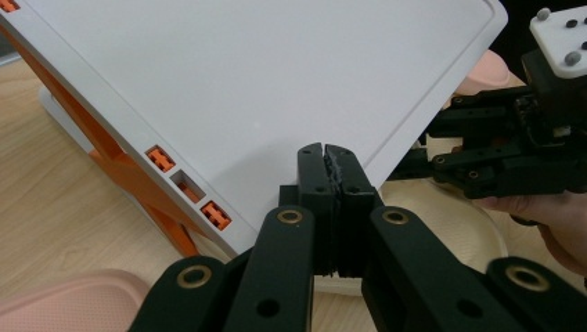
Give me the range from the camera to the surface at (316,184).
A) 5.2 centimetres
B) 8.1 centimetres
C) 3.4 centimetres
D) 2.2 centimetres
B) 8.1 centimetres
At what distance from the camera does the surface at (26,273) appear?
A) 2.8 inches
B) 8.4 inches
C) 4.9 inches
B) 8.4 inches
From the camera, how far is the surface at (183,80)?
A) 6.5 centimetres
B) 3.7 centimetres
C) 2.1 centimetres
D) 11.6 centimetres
D) 11.6 centimetres
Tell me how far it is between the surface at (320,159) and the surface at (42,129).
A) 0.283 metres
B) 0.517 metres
A) 0.283 metres
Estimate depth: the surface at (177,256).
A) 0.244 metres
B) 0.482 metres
A) 0.244 metres
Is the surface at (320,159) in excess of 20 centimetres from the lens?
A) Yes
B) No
B) No
